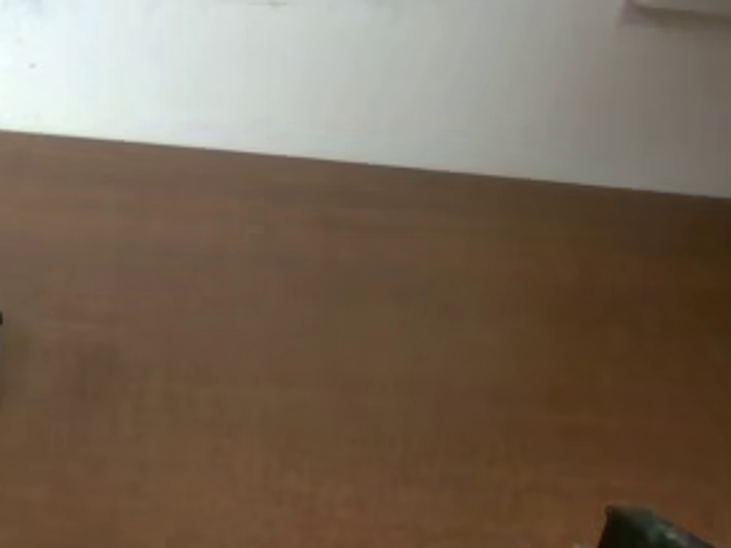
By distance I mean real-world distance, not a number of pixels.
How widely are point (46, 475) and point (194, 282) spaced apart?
16.4 centimetres

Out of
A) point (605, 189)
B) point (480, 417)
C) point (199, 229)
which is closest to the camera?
point (480, 417)

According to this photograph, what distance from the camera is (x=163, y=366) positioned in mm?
386

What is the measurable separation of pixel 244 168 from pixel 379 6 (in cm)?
14.9

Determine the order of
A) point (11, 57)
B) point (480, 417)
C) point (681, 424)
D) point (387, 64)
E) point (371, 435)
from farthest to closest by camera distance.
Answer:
point (387, 64)
point (11, 57)
point (681, 424)
point (480, 417)
point (371, 435)

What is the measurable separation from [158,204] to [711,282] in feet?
1.191

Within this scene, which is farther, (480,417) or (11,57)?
(11,57)

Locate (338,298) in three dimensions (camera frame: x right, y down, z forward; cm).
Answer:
(-1.7, 1.3, 47.3)

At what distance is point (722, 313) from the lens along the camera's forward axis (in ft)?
1.818

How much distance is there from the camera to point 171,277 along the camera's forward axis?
17.85 inches

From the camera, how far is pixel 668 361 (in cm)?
48.9

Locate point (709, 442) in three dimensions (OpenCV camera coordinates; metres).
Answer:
(0.158, 0.079, 0.432)

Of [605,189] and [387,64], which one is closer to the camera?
[387,64]

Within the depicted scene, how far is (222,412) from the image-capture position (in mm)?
367

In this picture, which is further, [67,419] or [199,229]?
[199,229]

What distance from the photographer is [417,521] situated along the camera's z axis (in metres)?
0.341

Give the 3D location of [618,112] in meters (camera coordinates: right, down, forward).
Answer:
(0.188, -0.124, 0.675)

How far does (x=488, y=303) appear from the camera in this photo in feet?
1.650

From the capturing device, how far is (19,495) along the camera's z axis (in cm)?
29.9

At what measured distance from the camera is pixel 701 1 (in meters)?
0.631

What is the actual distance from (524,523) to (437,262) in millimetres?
210

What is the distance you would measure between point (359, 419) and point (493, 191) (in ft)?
1.019

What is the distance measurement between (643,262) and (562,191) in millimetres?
105
